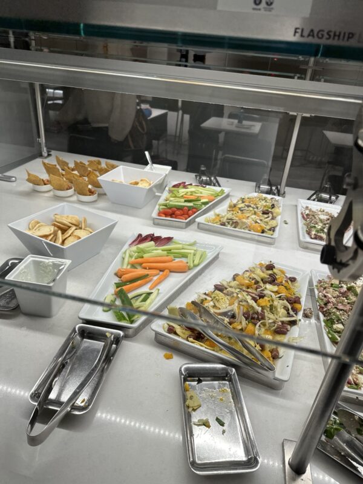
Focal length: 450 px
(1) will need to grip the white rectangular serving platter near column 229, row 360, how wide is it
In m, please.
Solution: 0.323 m
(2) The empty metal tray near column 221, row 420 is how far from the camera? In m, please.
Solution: 0.943 m
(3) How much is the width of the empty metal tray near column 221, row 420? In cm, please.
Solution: 13.2 cm
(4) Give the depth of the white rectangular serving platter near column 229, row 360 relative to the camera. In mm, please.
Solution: 1011 mm
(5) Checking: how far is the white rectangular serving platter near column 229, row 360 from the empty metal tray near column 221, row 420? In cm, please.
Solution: 12.9 cm
